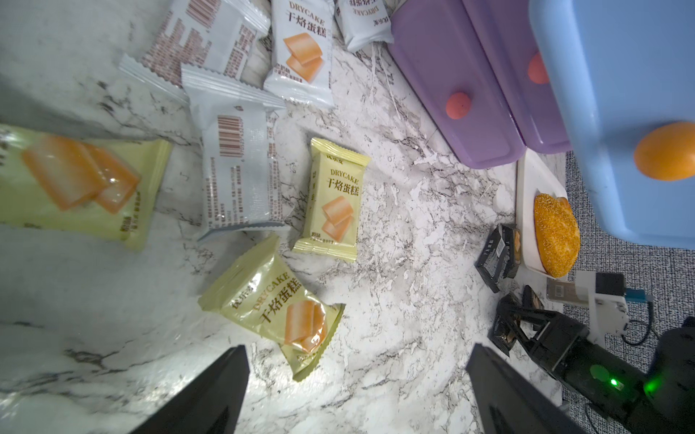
Input: Estimate the sideways and vertical offset of the flatter yellow-green packet at pixel [333, 199] from the gripper's line of sight.
Output: Left 1.6 cm, up 1.9 cm
Input: How far past the fingertips, in the pointing direction, is the flatter yellow-green packet at pixel [333, 199]?
Output: 10.7 cm
Input: How far ahead along the tool axis is the crinkled yellow-green wrapped cookie packet at pixel [274, 311] from the TCP?
Output: 4.5 cm
